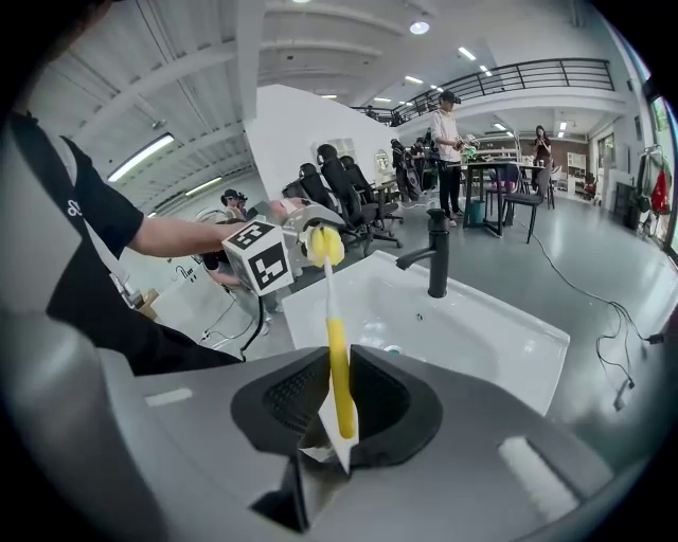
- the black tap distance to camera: 0.29 m
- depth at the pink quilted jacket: not visible
